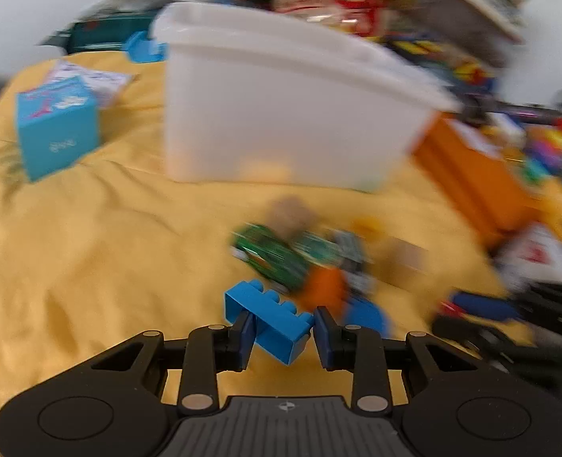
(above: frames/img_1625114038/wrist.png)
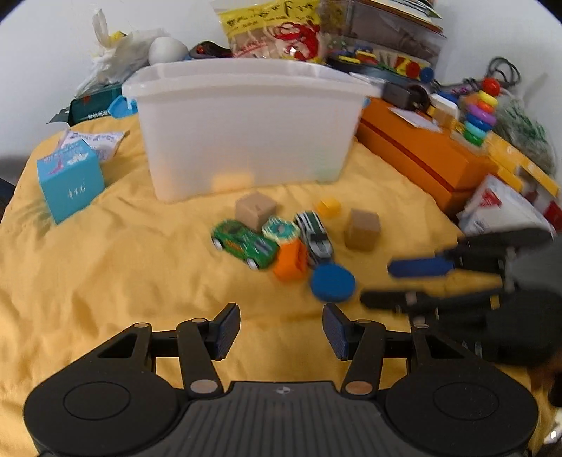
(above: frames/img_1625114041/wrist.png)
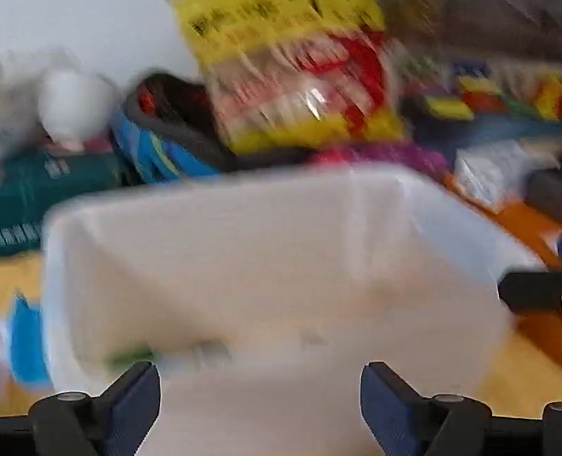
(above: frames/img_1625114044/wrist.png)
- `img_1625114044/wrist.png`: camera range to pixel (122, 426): 10.4 centimeters
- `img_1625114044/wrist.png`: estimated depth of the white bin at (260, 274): 40.1 centimeters
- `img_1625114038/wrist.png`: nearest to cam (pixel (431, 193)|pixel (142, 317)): pixel (142, 317)
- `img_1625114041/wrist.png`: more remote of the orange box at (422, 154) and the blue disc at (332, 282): the orange box
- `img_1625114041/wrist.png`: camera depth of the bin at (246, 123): 23.7 centimeters
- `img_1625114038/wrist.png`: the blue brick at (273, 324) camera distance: 13.6 centimeters
